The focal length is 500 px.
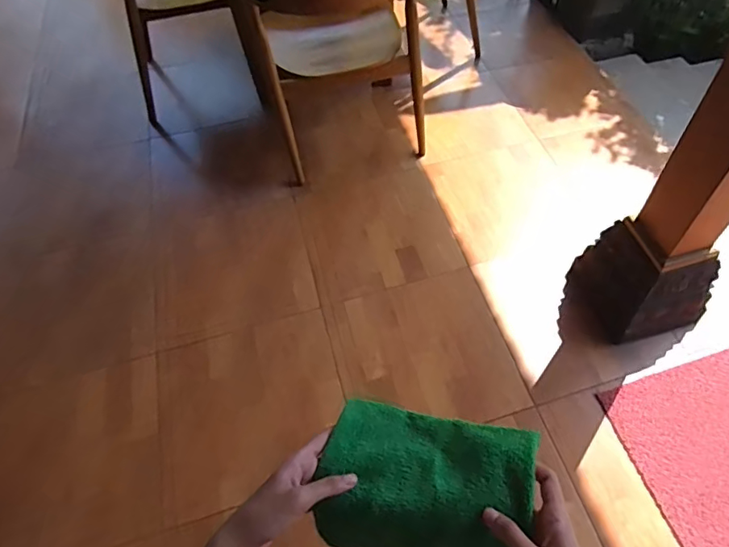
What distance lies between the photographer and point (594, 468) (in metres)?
1.235

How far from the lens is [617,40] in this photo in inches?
90.47

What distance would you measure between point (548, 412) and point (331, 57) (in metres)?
1.326

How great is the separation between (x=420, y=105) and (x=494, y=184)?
15.76 inches

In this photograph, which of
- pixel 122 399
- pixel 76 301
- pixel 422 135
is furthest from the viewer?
pixel 422 135

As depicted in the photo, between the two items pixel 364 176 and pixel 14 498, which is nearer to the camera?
pixel 14 498

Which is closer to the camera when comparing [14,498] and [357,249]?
[14,498]

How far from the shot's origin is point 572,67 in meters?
2.223

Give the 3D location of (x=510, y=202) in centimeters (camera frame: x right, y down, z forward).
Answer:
(53.9, -26.4, 179.3)

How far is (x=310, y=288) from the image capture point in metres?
1.611

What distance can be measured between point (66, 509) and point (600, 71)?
2.427 metres

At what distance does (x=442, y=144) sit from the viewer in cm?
194.5

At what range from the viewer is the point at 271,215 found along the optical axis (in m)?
1.819

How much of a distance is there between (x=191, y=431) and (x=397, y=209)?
946 mm

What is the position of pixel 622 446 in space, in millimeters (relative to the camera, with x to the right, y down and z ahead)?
(672, 447, 1247)

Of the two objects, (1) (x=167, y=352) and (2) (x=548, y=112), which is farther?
(2) (x=548, y=112)

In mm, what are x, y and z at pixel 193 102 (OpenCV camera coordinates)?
(-714, -726, 2197)

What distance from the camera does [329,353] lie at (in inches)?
58.72

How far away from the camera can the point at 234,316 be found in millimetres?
1568

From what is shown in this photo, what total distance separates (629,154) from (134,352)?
5.927ft

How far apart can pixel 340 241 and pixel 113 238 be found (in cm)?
78.5

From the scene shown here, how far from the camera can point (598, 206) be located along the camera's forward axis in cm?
169.8

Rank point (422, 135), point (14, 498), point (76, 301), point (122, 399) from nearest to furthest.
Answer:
point (14, 498) < point (122, 399) < point (76, 301) < point (422, 135)
